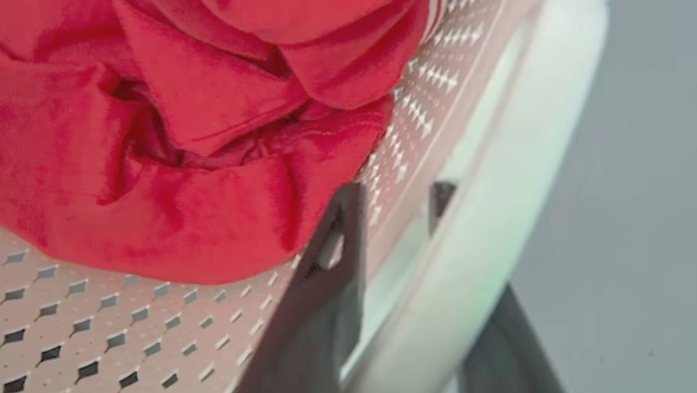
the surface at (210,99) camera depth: 19.2 centimeters
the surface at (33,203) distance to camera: 20.7 centimeters
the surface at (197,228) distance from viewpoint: 20.5 centimeters
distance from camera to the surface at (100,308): 20.6 centimeters
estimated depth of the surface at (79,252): 20.9 centimeters
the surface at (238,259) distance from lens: 20.9 centimeters
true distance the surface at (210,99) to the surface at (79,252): 7.6 centimeters
